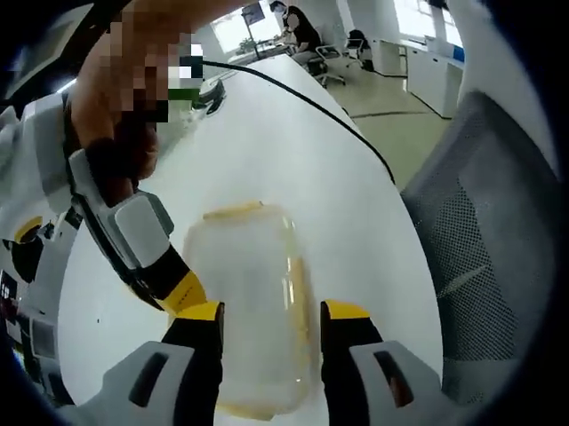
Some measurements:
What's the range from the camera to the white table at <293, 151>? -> 0.318 m
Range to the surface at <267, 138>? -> 0.367 m
